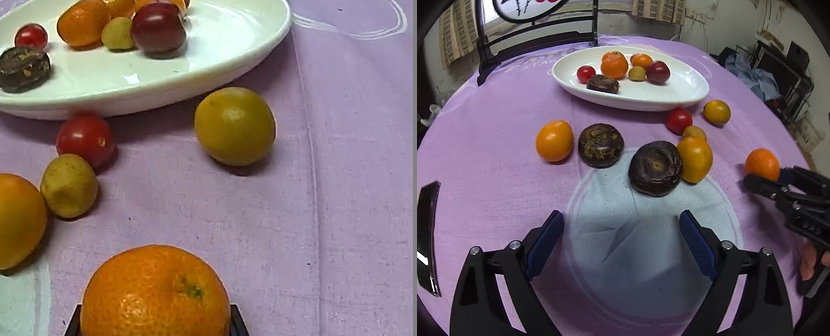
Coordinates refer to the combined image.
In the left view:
The yellow-green citrus @ 234,126 appears at a camera distance of 6.5 inches.
The scene depth at the orange mandarin @ 154,320 is 3.3 inches.
As far as I can tell, the red tomato @ 85,138 is 6.8 inches from the camera.
As for the point at 5,94 and the small yellow fruit @ 69,184, the farther away is the point at 5,94.
Of the point at 327,297 and the point at 405,26, the one with the larger depth is the point at 405,26.
Between the point at 134,45 and the point at 49,334, the more distant from the lens is the point at 134,45.
